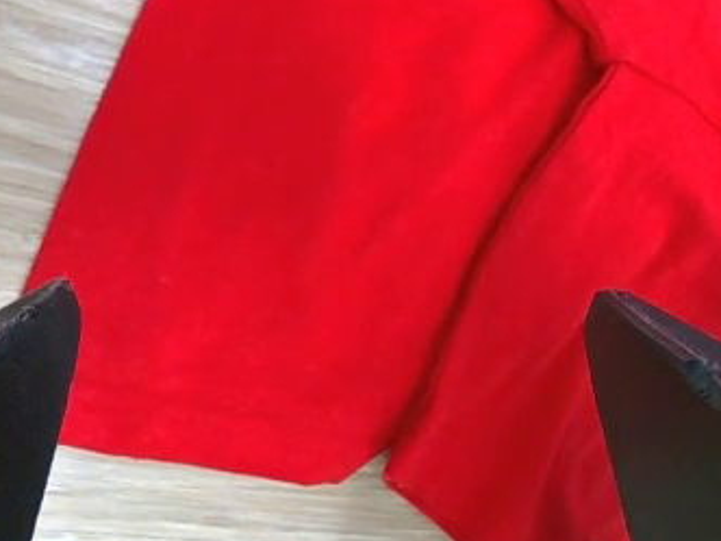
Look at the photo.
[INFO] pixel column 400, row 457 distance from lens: 11in
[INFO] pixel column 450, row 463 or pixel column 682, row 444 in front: Pixel column 682, row 444
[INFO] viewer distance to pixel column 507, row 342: 12in
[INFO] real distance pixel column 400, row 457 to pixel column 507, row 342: 2in
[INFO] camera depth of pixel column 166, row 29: 9in
